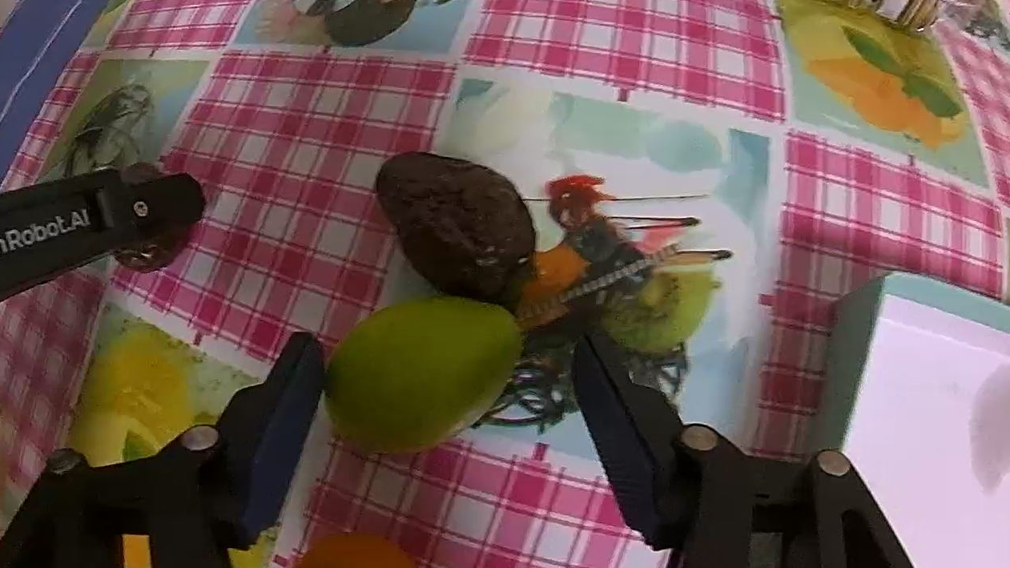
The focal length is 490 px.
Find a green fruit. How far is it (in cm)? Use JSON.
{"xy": [421, 368], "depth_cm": 11.0}
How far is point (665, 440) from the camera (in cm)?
7.4
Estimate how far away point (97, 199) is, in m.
0.092
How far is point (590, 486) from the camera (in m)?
0.118
